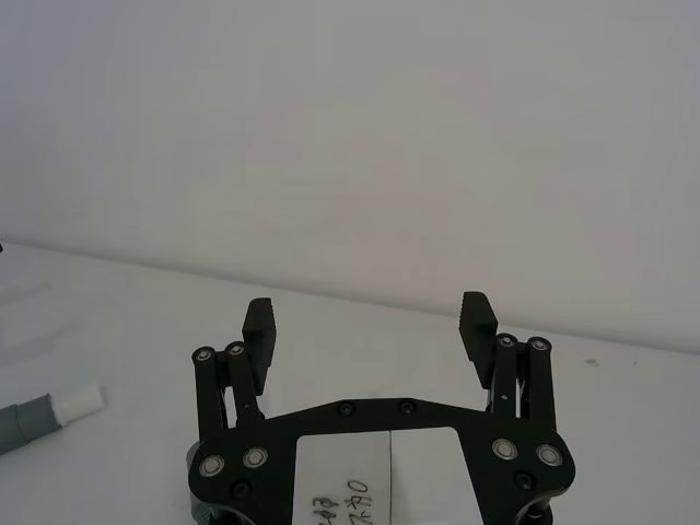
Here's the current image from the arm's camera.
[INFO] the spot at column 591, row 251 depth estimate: 38.4 centimeters
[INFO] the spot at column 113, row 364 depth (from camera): 32.1 centimeters
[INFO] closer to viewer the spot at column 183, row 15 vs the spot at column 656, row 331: The spot at column 183, row 15
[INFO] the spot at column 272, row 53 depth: 35.3 centimeters
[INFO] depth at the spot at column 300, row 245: 42.5 centimeters
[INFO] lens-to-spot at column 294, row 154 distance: 38.5 centimeters
